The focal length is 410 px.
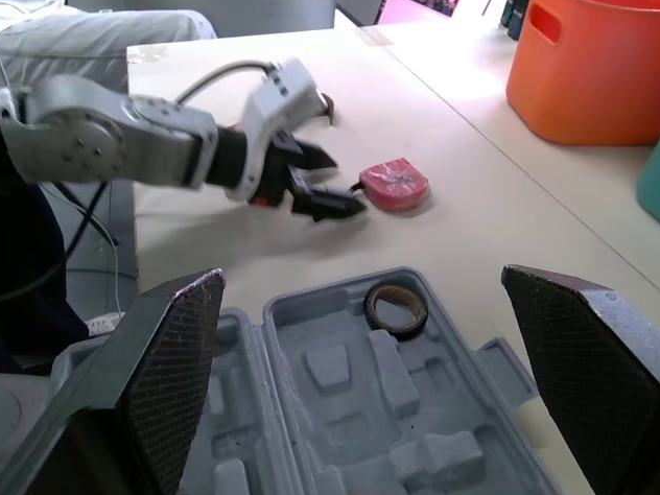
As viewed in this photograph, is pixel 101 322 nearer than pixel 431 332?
No

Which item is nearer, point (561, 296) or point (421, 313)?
point (561, 296)

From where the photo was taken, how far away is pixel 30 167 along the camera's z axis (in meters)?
0.25

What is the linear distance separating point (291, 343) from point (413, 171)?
211mm

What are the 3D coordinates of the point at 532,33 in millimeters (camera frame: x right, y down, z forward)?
(235, -249, 471)

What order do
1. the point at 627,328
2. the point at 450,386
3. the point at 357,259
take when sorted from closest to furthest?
1. the point at 627,328
2. the point at 450,386
3. the point at 357,259

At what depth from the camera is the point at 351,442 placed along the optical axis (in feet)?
0.76

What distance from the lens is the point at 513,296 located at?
9.5 centimetres

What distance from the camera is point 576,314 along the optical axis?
0.07 m

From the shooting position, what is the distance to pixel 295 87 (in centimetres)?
29.5

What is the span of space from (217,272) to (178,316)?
0.03 m

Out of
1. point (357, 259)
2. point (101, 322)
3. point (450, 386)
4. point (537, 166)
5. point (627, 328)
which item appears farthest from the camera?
point (101, 322)

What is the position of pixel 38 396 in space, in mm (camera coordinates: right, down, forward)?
(-236, 120, 325)

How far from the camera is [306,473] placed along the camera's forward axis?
0.21 meters

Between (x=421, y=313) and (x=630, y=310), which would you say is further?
(x=421, y=313)

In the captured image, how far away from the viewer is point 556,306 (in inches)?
3.06

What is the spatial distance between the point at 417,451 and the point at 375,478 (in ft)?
0.09

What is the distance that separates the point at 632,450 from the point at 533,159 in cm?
44.6

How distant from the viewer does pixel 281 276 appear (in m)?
0.32

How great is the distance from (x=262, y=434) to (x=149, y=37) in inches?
35.11

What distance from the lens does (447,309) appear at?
11.76 inches

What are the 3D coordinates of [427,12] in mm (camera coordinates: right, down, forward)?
(231, -561, 965)
